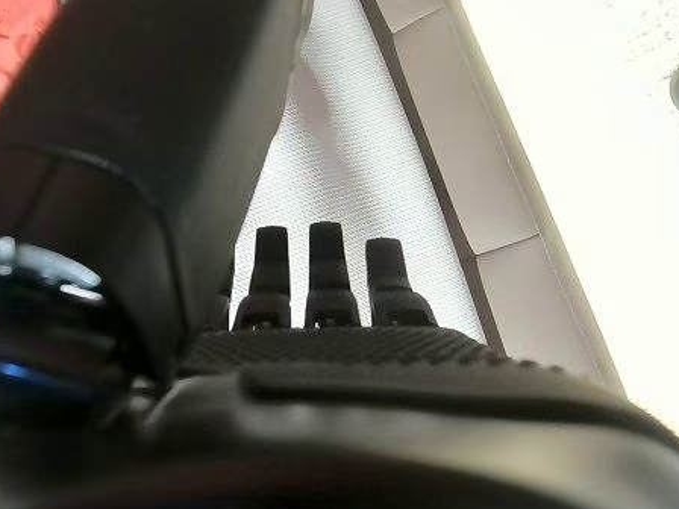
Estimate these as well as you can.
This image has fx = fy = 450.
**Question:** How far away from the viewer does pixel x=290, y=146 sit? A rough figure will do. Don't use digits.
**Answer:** three hundred seventy-nine millimetres

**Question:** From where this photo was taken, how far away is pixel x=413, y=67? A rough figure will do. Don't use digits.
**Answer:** four hundred forty-six millimetres

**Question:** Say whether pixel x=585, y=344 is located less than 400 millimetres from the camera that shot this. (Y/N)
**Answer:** N

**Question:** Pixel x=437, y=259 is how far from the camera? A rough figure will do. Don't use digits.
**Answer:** four hundred thirty-four millimetres

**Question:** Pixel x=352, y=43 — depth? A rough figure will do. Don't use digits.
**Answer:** four hundred eighteen millimetres

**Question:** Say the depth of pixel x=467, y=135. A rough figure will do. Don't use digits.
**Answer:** four hundred fifty-nine millimetres

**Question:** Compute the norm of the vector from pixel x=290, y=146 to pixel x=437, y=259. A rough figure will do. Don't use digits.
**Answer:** one hundred sixty-five millimetres

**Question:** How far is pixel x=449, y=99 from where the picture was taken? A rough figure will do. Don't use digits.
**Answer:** four hundred fifty-three millimetres

